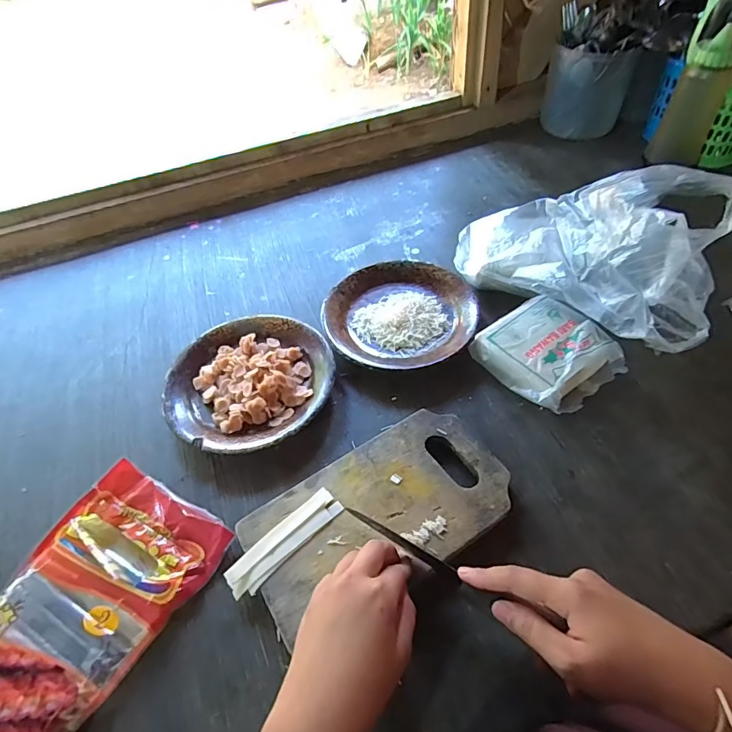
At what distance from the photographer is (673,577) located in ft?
1.221

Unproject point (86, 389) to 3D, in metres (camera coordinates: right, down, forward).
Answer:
(-0.331, 0.028, 0.546)

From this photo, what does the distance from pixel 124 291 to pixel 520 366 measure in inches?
21.61

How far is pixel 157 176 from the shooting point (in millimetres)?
742

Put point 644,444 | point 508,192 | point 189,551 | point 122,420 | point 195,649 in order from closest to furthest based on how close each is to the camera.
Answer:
point 195,649 → point 189,551 → point 644,444 → point 122,420 → point 508,192

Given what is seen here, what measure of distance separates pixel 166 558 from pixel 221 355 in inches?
8.89

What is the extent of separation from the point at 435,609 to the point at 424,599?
1.1 centimetres

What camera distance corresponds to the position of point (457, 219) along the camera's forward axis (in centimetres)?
70.5

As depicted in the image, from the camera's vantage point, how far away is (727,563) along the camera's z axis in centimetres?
37.3

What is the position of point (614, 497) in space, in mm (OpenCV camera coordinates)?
(232, 123, 420)

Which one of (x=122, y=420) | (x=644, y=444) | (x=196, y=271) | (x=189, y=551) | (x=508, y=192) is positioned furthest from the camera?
(x=508, y=192)

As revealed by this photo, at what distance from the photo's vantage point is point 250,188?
780 millimetres

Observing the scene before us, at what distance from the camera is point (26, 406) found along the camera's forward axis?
1.757ft

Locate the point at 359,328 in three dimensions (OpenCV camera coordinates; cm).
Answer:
(-0.8, -4.6, 56.0)

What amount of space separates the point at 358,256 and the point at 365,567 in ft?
1.520

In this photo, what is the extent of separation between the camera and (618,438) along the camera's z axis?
0.457m

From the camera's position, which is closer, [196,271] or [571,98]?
[196,271]

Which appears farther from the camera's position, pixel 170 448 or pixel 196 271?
pixel 196 271

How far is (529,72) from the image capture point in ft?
2.810

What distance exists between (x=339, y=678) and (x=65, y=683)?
22.0cm

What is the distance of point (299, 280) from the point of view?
0.645 meters

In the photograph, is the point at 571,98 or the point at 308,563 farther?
the point at 571,98

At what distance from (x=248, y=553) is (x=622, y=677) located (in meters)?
0.283
